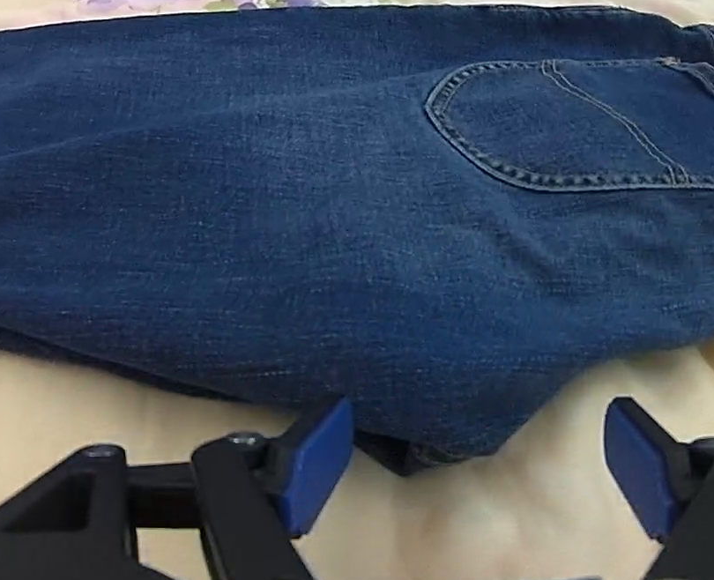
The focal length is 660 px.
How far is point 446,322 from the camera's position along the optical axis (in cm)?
18.1

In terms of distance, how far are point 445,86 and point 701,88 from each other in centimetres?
13.5

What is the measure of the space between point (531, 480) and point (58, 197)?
196mm

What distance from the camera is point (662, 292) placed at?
22.0cm

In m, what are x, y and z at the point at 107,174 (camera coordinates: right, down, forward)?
(-0.098, -0.043, 0.243)

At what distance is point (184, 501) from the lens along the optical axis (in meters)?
0.091

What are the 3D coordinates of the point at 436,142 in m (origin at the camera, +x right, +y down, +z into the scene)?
(0.033, -0.063, 0.277)

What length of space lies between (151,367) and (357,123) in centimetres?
14.3

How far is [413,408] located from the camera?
170 mm

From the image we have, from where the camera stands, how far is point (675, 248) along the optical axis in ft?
0.767

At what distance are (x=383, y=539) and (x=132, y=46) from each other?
0.959 ft

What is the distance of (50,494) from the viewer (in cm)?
8.3

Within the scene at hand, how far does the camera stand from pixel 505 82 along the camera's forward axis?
31.4cm

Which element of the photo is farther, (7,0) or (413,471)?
(7,0)

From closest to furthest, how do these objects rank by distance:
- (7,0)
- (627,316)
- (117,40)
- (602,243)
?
(627,316) → (602,243) → (117,40) → (7,0)

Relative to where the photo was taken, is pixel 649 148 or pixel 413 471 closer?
pixel 413 471

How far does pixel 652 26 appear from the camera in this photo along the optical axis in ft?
1.119

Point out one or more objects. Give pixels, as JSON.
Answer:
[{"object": "floral bedspread", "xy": [710, 427]}]
